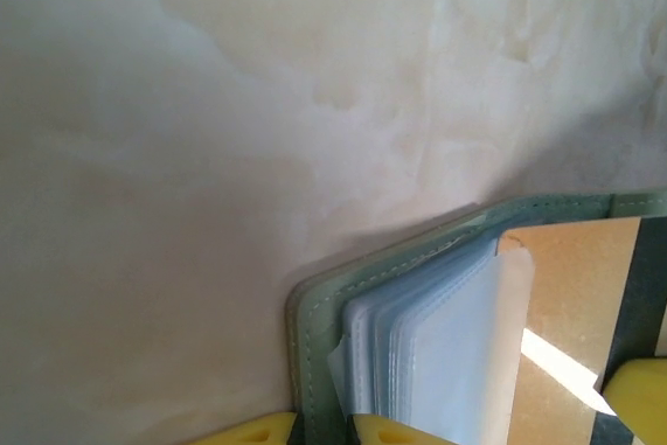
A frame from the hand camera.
Which sideways direction is away from the brownish credit card located at (569, 333) for the gripper, left or right?
Answer: Left
If the sage-green card holder located at (318, 333) stays put, which way does the brownish credit card located at (569, 333) go to reach it, right or left?
Answer: Left
